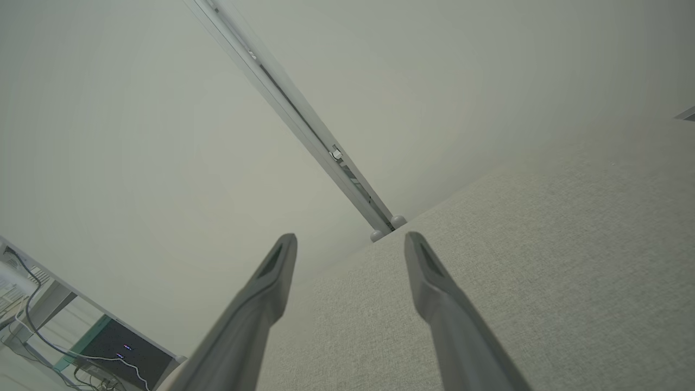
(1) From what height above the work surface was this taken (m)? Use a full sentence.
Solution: The camera is 0.214 metres above the work surface.
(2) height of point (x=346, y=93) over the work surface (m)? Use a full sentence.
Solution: Relative to the work surface, the height of point (x=346, y=93) is 0.221 metres.
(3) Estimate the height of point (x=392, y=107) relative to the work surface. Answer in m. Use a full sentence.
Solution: Point (x=392, y=107) is 0.135 metres above the work surface.
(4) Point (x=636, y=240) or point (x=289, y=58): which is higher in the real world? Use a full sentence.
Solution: The one that's higher is point (x=289, y=58).
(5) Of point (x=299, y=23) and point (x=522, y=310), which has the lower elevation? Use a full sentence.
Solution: Of point (x=299, y=23) and point (x=522, y=310), point (x=522, y=310) is lower.
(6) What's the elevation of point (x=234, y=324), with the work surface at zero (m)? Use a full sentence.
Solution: Measured up from the work surface, point (x=234, y=324) is at 0.187 metres.
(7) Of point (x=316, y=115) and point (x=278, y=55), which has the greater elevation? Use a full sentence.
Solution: Of point (x=316, y=115) and point (x=278, y=55), point (x=278, y=55) is higher.
